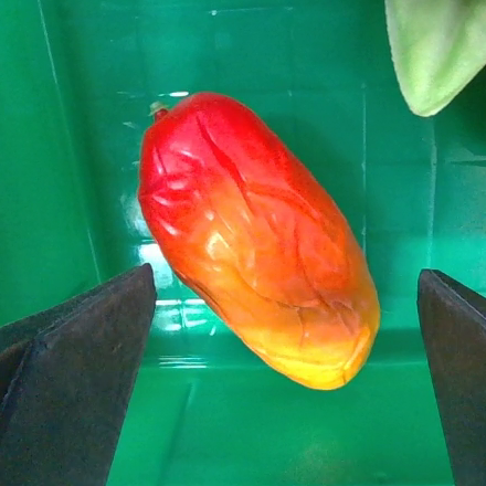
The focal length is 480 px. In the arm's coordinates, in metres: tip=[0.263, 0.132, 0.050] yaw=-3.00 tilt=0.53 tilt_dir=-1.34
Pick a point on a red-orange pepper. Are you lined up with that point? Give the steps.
Red-orange pepper: at (242, 214)
Going straight down, the gripper lands at: (286, 278)
Gap right in the image ~ -0.011 m
Gap up in the image ~ 0.024 m
Image right, in the arm's axes = (cos(yaw), sin(yaw)) = (cos(-3.00), sin(-3.00)) = (-0.990, -0.141)
Image up, in the arm's axes = (-sin(yaw), cos(yaw)) = (0.141, -0.990)
Move = gap right * image right + gap up * image up = -0.011 * (-0.990, -0.141) + 0.024 * (0.141, -0.990) = (0.014, -0.022) m
New position = tip + move = (0.263, 0.132) + (0.014, -0.022) = (0.277, 0.110) m
Length of the move = sqrt(0.014**2 + (-0.022)**2) = 0.026 m
Lined up (within 0.02 m)? 0.026 >= 0.02, so no
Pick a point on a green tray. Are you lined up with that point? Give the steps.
Green tray: at (24, 50)
Going straight down, the gripper lands at: (286, 278)
Gap right in the image ~ -0.082 m
Gap up in the image ~ 0.067 m
Image right, in the arm's axes = (cos(yaw), sin(yaw)) = (cos(-3.00), sin(-3.00)) = (-0.990, -0.141)
Image up, in the arm's axes = (-sin(yaw), cos(yaw)) = (0.141, -0.990)
Move = gap right * image right + gap up * image up = -0.082 * (-0.990, -0.141) + 0.067 * (0.141, -0.990) = (0.091, -0.055) m
New position = tip + move = (0.263, 0.132) + (0.091, -0.055) = (0.354, 0.077) m
Length of the move = sqrt(0.091**2 + (-0.055)**2) = 0.106 m
Lined up (within 0.02 m)? 0.106 >= 0.02, so no
